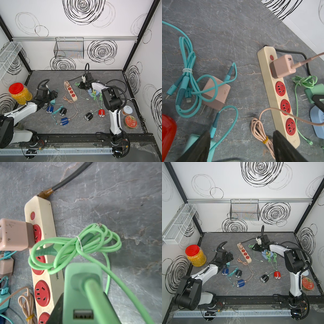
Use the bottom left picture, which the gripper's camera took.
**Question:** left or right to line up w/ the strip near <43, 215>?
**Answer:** left

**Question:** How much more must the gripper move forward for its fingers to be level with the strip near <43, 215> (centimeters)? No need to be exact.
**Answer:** 11 cm

